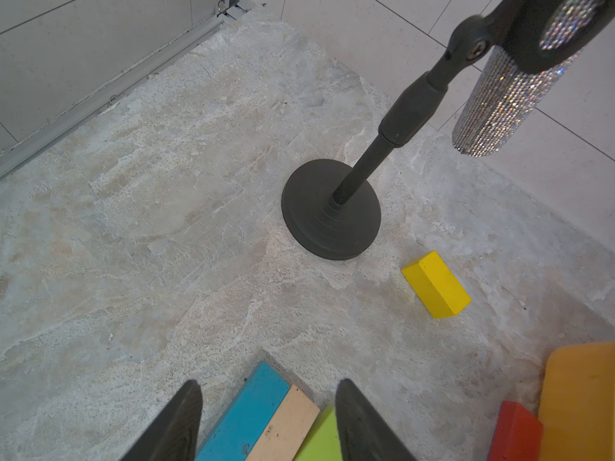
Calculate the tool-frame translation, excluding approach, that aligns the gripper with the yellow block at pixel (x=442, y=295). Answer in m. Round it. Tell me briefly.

It's 0.17 m right and 0.07 m down.

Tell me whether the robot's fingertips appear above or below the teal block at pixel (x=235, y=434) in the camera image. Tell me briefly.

In the camera image, the robot's fingertips are above the teal block at pixel (x=235, y=434).

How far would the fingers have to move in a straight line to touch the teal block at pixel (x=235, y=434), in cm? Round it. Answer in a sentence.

Right now, the teal block at pixel (x=235, y=434) is 12 cm from the gripper tips.

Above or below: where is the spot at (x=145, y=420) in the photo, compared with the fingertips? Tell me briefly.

The spot at (x=145, y=420) appears below the fingertips in the photo.

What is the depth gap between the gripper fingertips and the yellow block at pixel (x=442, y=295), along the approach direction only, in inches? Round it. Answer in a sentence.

The approach depth from the fingertips to the yellow block at pixel (x=442, y=295) is about 5 in.

